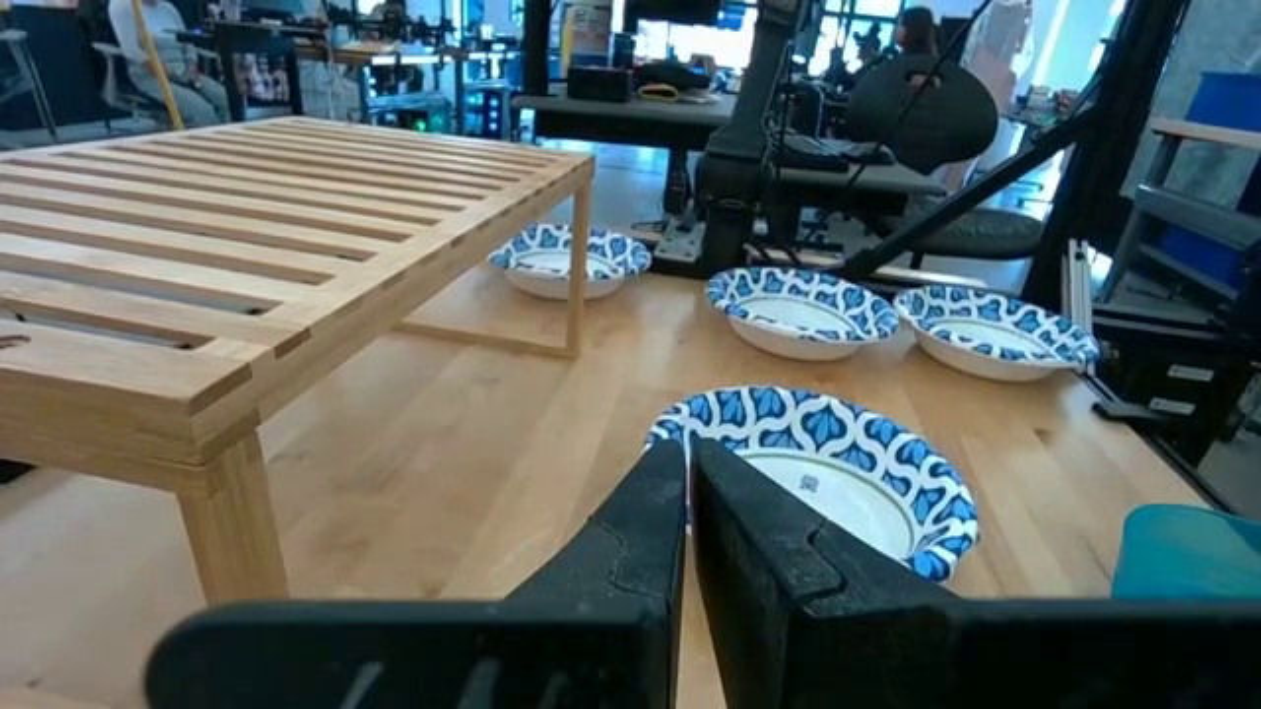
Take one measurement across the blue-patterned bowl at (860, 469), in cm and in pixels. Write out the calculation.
Real span ≈ 18.0 cm
Edges: (692, 396), (979, 532)
Apparent span = √((979 − 692)² + (532 − 396)²) = 318 px
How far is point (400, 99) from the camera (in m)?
3.49
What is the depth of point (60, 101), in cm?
337.3
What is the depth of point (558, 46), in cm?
124.1
